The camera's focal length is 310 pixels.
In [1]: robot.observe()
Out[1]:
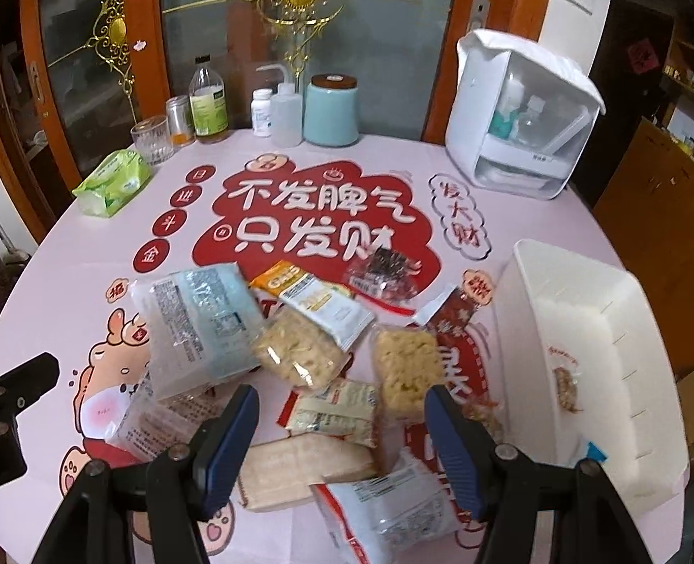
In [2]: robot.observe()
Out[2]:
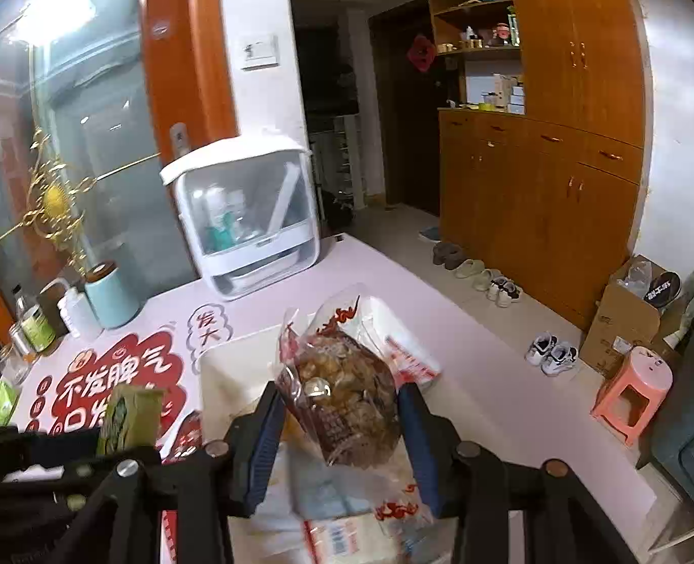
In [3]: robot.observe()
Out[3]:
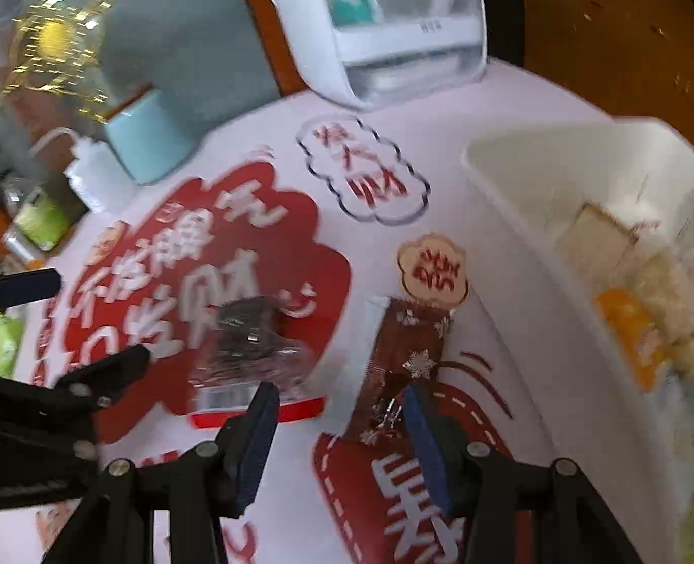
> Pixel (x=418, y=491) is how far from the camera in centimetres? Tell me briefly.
12.6 cm.
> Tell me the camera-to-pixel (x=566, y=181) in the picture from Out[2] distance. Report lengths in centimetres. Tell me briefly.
126.0 cm from the camera.
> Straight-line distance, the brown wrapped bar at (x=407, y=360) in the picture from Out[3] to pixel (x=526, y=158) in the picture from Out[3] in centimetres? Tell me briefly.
They're about 13.0 cm apart.
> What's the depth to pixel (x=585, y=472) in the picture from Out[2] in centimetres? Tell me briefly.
Close to 22.8 cm.
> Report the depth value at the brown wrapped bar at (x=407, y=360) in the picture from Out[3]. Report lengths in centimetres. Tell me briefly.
Estimated at 15.4 cm.
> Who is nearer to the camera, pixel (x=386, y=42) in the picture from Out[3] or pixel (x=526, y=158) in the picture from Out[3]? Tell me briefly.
Pixel (x=526, y=158) in the picture from Out[3] is closer to the camera.
